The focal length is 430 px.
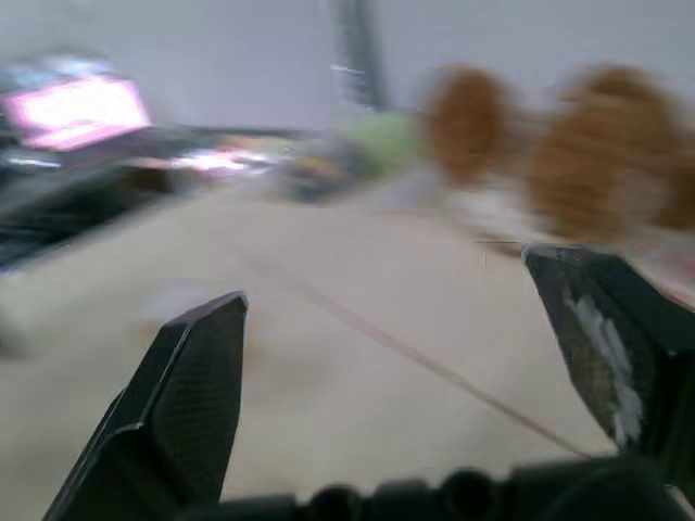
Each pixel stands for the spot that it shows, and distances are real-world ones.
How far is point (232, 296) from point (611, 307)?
75 millimetres

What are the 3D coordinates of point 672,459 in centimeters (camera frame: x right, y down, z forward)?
(4.8, 2.9, 6.2)

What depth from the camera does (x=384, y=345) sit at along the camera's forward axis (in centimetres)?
32.2

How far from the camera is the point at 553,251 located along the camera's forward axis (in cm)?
8.7

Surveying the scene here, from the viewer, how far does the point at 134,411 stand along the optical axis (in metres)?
0.061

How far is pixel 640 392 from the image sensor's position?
0.062 meters

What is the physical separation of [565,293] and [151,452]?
2.95 inches

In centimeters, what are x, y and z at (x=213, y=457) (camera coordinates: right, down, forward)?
(-2.3, 3.5, 7.5)

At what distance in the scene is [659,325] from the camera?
60 mm

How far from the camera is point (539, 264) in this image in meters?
0.091

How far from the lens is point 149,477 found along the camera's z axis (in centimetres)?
6.3

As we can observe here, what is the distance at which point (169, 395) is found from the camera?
6.6 centimetres

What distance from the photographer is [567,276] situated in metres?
0.079

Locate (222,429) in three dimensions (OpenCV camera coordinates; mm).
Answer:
(-22, 32, 80)

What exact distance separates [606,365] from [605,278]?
0.014m

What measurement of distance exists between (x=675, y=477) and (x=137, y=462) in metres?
0.079
